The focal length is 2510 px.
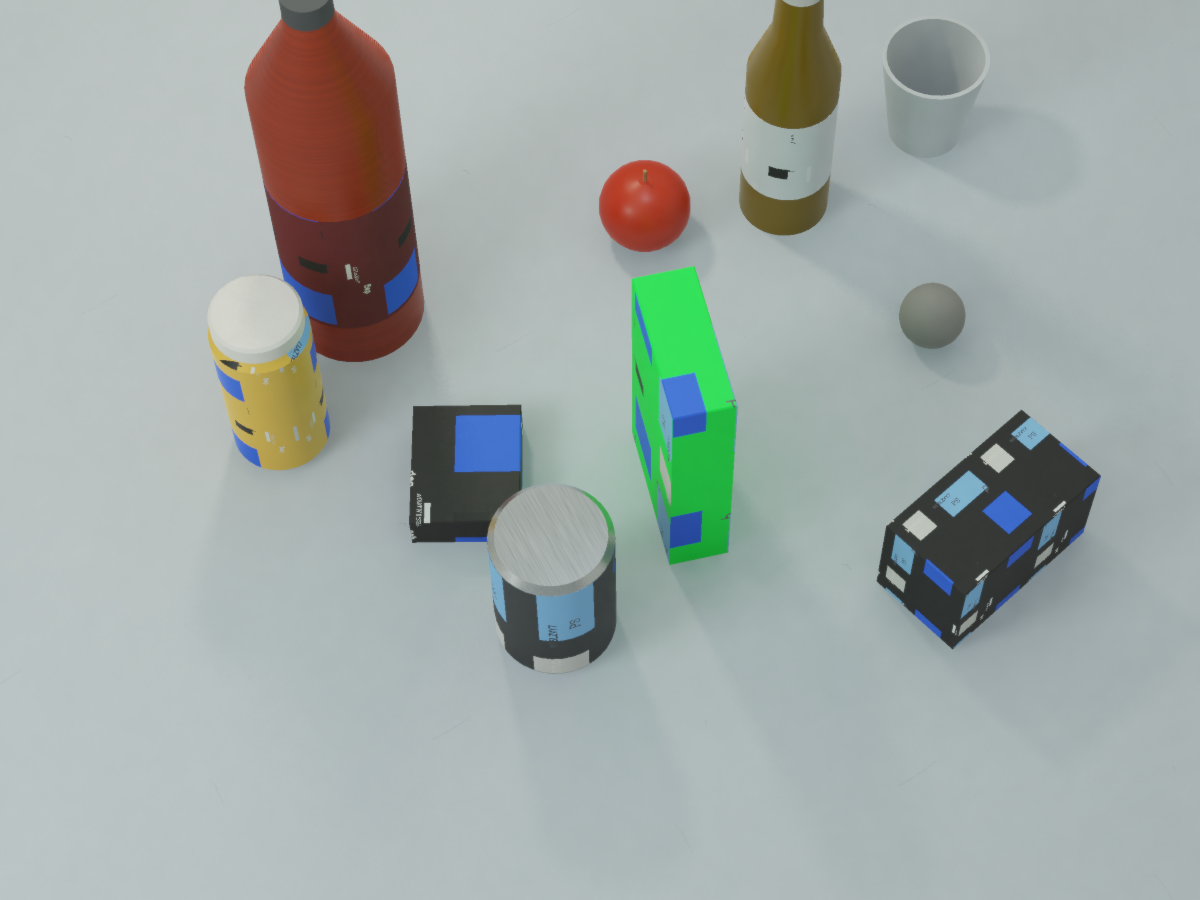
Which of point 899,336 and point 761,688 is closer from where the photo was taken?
point 761,688

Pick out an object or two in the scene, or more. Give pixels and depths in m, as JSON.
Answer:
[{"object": "bottle", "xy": [337, 180], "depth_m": 1.472}, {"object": "box", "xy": [682, 414], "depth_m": 1.411}]

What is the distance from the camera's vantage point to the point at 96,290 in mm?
1670

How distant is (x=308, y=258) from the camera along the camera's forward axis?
60.80 inches

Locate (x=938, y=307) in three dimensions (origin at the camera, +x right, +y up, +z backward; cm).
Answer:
(21.6, 9.1, -160.5)

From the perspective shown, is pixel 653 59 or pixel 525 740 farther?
pixel 653 59

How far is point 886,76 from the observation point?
1.665 meters

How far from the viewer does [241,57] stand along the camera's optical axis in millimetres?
1771

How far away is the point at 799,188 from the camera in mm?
1642

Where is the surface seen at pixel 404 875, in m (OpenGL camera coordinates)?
(-0.113, -0.247, -1.457)

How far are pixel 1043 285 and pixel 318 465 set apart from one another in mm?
491

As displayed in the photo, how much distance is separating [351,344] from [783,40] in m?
0.338

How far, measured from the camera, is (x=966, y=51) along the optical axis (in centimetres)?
168.9

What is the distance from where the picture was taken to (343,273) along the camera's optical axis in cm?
155.2

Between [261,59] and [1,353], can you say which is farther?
[1,353]

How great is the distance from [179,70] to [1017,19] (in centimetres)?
59.3

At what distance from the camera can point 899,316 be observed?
5.333 feet

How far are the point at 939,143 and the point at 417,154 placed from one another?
356 mm
